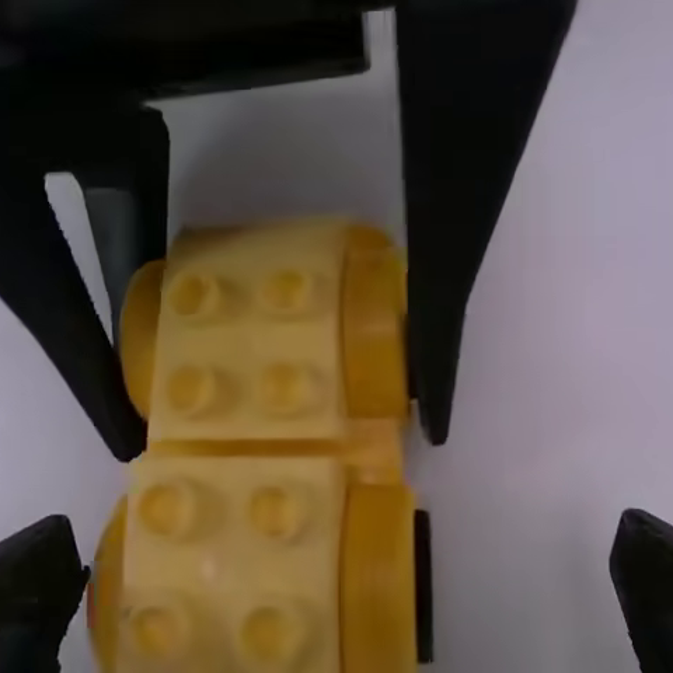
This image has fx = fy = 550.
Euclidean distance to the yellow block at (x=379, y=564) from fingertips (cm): 1.5
